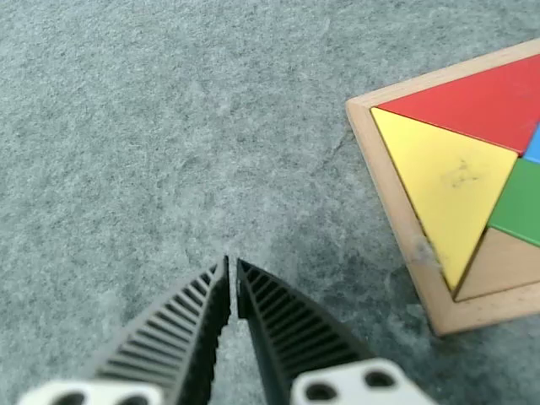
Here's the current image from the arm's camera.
camera range to pixel <17, 336>:
18.5 cm
farther from viewpoint pixel <102, 112> vs pixel <245, 386>:
pixel <102, 112>
closer to viewer pixel <423, 344> vs pixel <117, 247>:
pixel <423, 344>
pixel <45, 143> z distance from camera:
22.9 cm
distance between pixel <423, 344> and pixel <161, 112>:
17.8 cm
3D distance between pixel <102, 112> and pixel <245, 386>:
17.2 cm
range to pixel <161, 112>:
22.5 cm
